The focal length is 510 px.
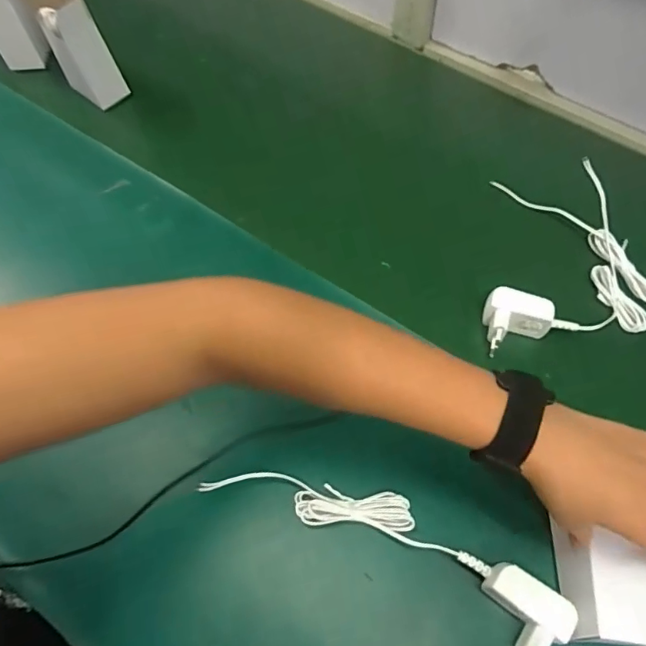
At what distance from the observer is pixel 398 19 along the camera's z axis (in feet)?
2.419

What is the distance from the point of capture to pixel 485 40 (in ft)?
2.242

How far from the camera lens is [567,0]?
0.595 metres

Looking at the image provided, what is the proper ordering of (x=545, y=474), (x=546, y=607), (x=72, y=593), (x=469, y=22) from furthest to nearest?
(x=469, y=22)
(x=72, y=593)
(x=546, y=607)
(x=545, y=474)

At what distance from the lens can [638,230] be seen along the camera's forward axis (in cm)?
69.5

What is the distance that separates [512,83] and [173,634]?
72.8cm

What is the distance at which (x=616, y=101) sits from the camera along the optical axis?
2.061 feet

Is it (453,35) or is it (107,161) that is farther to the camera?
(453,35)

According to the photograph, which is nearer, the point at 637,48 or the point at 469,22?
the point at 637,48

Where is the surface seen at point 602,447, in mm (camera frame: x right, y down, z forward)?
(161, 71, 276)

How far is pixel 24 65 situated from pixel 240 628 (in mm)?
708

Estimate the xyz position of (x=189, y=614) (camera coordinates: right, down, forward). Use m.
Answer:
(-0.101, 0.225, 0.394)

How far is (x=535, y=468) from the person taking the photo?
0.274 m

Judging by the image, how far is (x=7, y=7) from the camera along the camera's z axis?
642mm

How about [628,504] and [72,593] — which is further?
[72,593]

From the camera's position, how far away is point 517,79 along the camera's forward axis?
0.676m

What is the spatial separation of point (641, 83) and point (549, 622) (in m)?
0.613

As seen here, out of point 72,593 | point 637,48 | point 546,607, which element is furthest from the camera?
point 637,48

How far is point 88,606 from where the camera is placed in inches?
15.29

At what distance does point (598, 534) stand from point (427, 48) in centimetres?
65.7

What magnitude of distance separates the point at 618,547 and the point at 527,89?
59.2 cm

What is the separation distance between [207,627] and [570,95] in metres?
0.724

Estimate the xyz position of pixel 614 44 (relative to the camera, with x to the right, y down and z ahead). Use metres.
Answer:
(0.349, -0.332, 0.594)
